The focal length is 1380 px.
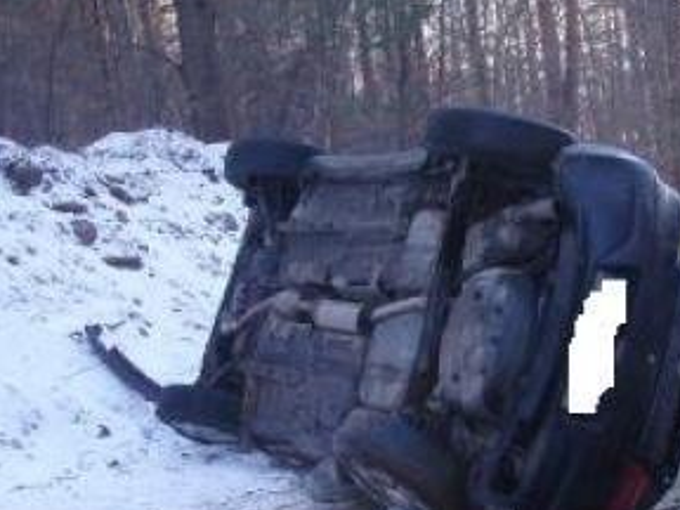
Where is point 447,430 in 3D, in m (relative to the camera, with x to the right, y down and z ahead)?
(0.40, 0.65, 5.08)

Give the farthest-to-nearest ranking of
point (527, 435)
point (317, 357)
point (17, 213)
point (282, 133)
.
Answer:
point (282, 133) > point (17, 213) > point (317, 357) > point (527, 435)

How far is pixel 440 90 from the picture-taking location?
23.2 m

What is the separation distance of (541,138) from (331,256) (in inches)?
53.8

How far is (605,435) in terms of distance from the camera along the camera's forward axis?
15.4 feet

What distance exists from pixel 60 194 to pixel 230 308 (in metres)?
3.40

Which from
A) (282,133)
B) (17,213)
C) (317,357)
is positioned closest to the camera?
(317,357)

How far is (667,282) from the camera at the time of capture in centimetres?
483

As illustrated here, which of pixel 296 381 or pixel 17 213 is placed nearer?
pixel 296 381

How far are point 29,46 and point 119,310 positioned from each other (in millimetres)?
16088

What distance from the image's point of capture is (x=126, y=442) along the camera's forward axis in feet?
22.2

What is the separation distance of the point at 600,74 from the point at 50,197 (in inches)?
1123

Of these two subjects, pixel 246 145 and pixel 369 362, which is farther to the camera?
pixel 246 145

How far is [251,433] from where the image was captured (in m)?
6.48

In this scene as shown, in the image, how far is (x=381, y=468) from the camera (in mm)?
4911

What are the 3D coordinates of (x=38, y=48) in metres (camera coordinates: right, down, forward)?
(-5.03, -3.46, 24.16)

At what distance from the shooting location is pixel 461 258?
538 centimetres

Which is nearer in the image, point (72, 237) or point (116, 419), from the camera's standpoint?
point (116, 419)

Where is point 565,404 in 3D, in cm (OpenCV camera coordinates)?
(77, 51, 467)

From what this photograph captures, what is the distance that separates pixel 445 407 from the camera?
5.05 metres

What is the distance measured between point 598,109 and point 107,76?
16.7 m

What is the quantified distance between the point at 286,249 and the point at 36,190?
373cm

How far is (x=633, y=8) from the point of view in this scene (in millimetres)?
26775
